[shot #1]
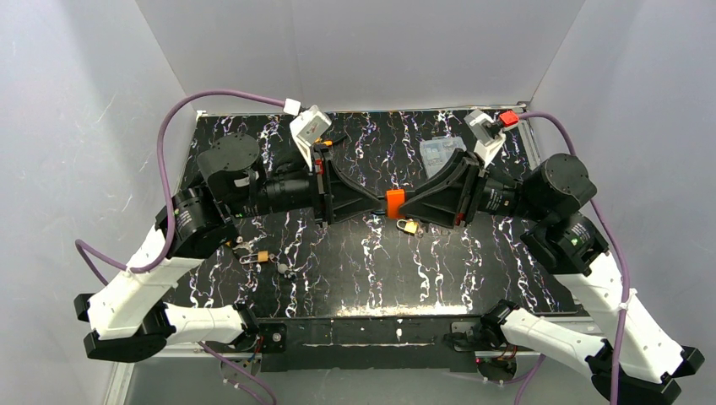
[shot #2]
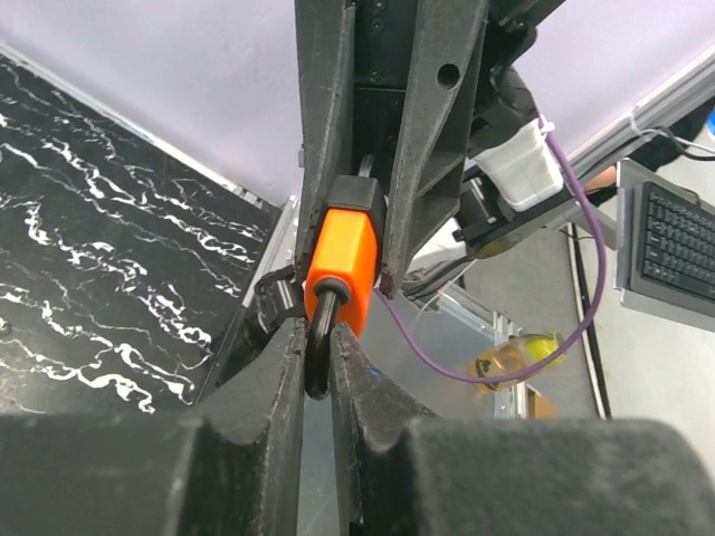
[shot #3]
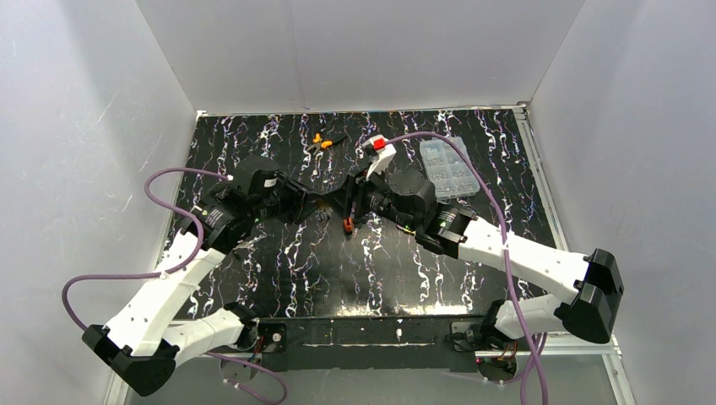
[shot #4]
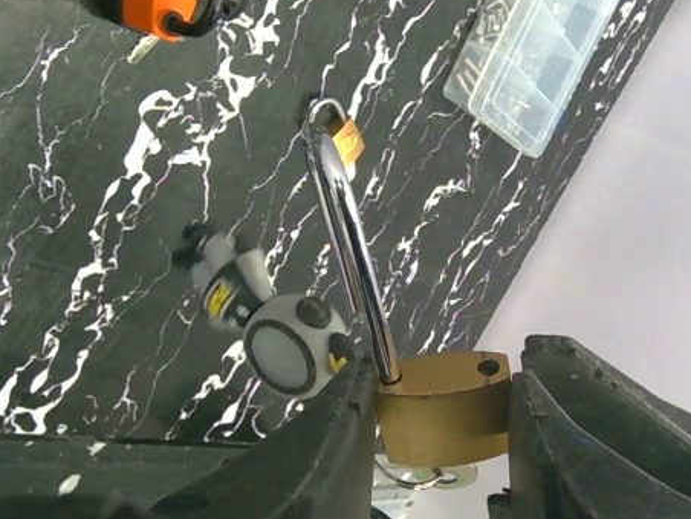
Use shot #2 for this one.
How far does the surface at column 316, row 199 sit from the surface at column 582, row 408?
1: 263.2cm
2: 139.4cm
1
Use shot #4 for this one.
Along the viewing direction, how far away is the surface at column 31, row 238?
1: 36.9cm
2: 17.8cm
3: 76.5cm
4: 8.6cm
1
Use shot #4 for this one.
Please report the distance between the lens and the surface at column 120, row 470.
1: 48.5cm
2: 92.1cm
1
